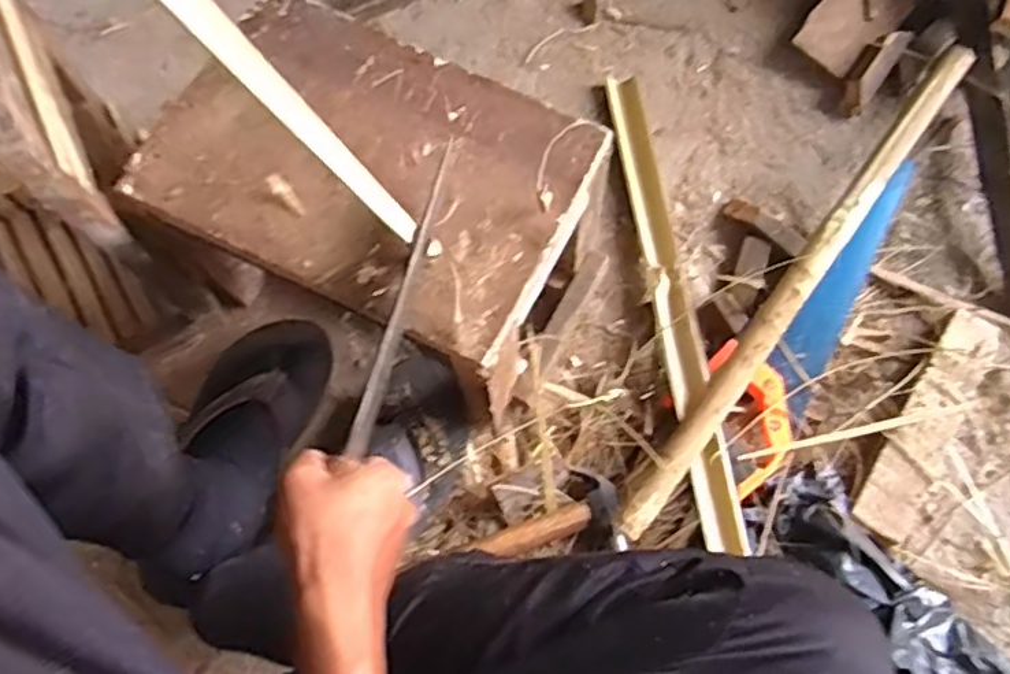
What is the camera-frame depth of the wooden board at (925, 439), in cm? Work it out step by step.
Edge pixels: (987, 320), (876, 533)
Real span parallel to the image plane ≈ 24.3 cm
Span in the image = √((987 - 876)² + (533 - 320)²) = 240 px
Focal length ≈ 770 px
Depth = focal length × real span / span in the image = 770 × 24.3 / 240 = 78.0 cm
